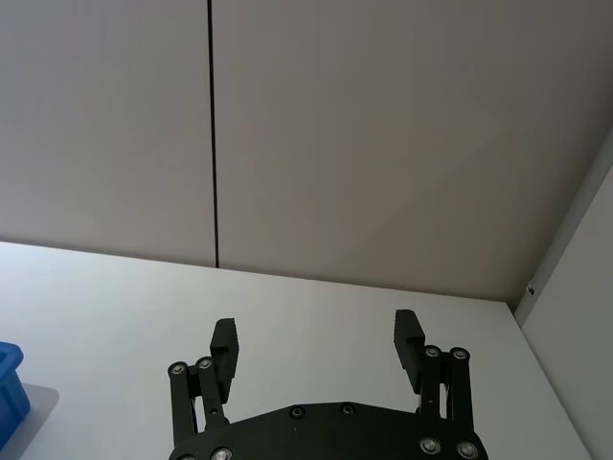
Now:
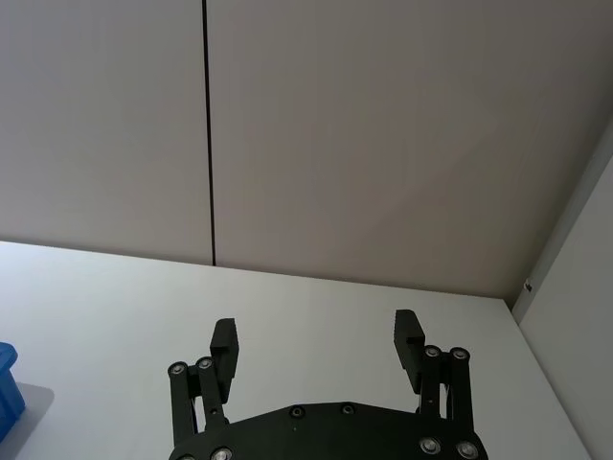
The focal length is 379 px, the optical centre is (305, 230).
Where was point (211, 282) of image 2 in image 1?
[213, 283]
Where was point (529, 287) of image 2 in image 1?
[531, 291]
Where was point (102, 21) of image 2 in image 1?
[106, 25]
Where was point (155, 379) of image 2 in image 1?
[158, 381]
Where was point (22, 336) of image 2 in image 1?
[24, 337]
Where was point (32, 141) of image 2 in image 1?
[36, 144]
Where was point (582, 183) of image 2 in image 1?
[584, 186]
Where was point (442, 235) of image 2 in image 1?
[443, 237]
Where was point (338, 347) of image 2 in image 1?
[340, 349]
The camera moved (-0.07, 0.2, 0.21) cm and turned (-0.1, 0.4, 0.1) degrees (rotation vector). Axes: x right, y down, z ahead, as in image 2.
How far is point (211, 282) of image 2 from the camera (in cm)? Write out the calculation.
Match in image 1: (213, 283)
Lens distortion: small
With the camera's turn undone = (213, 283) rotated by (0.1, -0.4, -0.1) degrees = (210, 283)
Disparity in x = 210 - 211 = -1 px, too small to triangulate
Depth ~ 51.9 cm
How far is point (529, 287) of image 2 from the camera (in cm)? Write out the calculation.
Match in image 1: (531, 291)
Lens distortion: small
With the camera's turn undone = (531, 291) rotated by (0.1, -0.4, -0.1) degrees = (527, 290)
Disparity in y = 290 - 287 = 3 px, too small to triangulate
Depth ~ 49.3 cm
